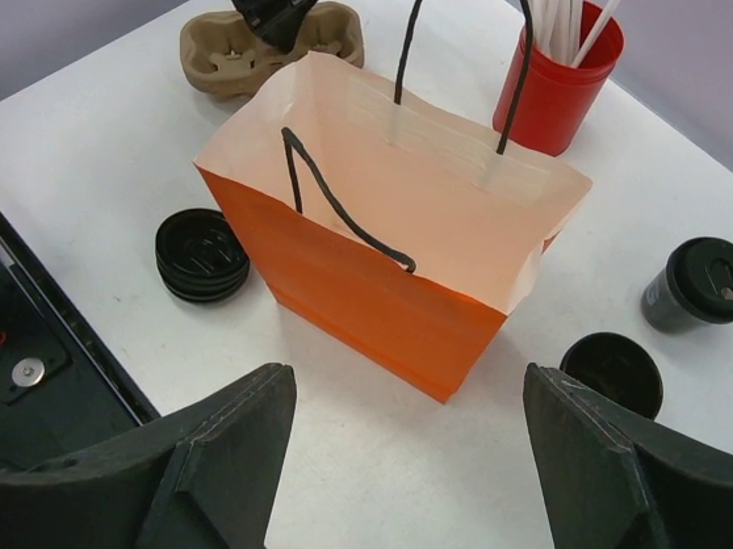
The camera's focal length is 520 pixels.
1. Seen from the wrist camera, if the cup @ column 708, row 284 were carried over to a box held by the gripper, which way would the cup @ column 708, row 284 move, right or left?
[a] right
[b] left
b
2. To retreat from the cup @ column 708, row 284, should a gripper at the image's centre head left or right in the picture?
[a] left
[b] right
a
